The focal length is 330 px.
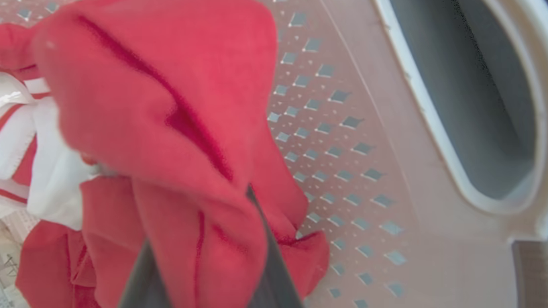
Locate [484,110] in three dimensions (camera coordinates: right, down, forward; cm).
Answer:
(20.2, -4.3, 34.7)

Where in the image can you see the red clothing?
(163, 103)

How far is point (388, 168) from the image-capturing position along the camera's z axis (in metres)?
0.14

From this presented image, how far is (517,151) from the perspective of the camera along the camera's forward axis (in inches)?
13.81

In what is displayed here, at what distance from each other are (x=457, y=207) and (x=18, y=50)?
0.634ft

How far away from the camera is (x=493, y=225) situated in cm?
12.3

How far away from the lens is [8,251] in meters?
0.17

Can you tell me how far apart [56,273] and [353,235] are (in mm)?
150

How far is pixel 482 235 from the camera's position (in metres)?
0.13

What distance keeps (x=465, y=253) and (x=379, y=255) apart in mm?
35

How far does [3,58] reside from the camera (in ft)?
0.42

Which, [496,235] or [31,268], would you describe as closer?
[496,235]

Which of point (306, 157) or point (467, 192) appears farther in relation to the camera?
point (306, 157)

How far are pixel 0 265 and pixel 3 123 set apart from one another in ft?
0.28

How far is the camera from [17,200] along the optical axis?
16.0 cm

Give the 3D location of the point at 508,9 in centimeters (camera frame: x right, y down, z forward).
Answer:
(6.1, -3.8, 9.1)

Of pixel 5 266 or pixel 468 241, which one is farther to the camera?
pixel 5 266

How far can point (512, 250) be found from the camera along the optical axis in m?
0.12
